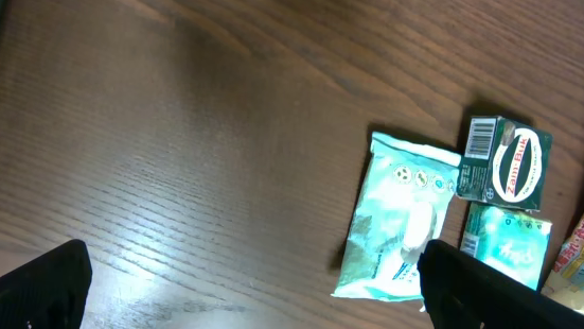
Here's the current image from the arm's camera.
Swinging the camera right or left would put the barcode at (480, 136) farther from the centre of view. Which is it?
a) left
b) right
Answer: a
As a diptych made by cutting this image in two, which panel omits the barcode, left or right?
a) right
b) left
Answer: b
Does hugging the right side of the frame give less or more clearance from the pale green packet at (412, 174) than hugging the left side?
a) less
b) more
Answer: a
